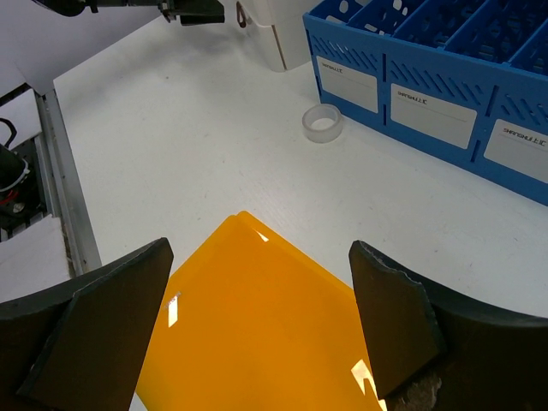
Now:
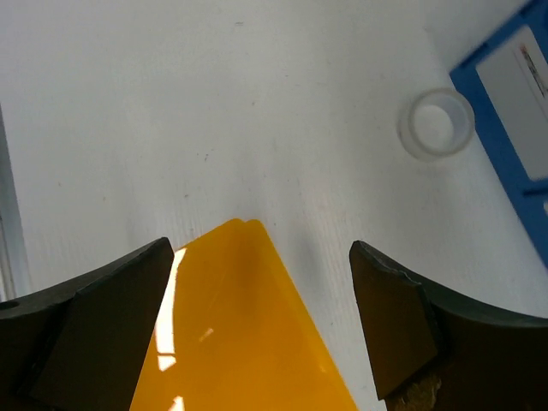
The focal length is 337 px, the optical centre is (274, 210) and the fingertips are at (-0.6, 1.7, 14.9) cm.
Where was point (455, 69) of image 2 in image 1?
[318, 97]
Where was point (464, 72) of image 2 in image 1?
[321, 93]
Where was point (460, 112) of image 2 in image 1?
[329, 111]
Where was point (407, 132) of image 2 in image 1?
[310, 135]
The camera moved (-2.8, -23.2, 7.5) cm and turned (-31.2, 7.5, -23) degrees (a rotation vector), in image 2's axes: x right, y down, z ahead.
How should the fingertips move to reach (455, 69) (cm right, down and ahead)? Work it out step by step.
In image 1: (318, 97)
Lens distortion: small
With the camera's turn undone = (318, 97) rotated by (31.2, -7.5, 23) degrees = (386, -139)
Parallax in y = -139 - 69 = -208 px
Pixels from centre = -139 - 210 = -349 px
Depth = (focal length · move down - pixels from centre · move ahead) / parallax = (337 · (-23.2) - (-349) · 7.5) / (-208) = (-7818.4 - (-2617.5)) / (-208) = -5200.9 / (-208) = 25.0 cm
Right of the camera ≈ 13.6 cm
Down from the camera ≈ -10.6 cm
Offset = (right, down, depth) - fingertips = (13.6, -10.6, 25.0) - (-0.6, 1.7, 14.9) = (14.2, -12.3, 10.1) cm
Would the fingertips close on that exact spot? no
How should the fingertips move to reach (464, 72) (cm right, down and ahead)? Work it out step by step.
In image 1: (321, 93)
Lens distortion: small
With the camera's turn undone = (321, 93) rotated by (31.2, -7.5, 23) degrees = (393, -144)
Parallax in y = -144 - 72 = -216 px
Pixels from centre = -144 - 210 = -354 px
Depth = (focal length · move down - pixels from centre · move ahead) / parallax = (337 · (-23.2) - (-354) · 7.5) / (-216) = (-7818.4 - (-2655)) / (-216) = -5163.4 / (-216) = 23.9 cm
Right of the camera ≈ 13.7 cm
Down from the camera ≈ -10.0 cm
Offset = (right, down, depth) - fingertips = (13.7, -10.0, 23.9) - (-0.6, 1.7, 14.9) = (14.3, -11.7, 9.0) cm
Would the fingertips close on that exact spot? no
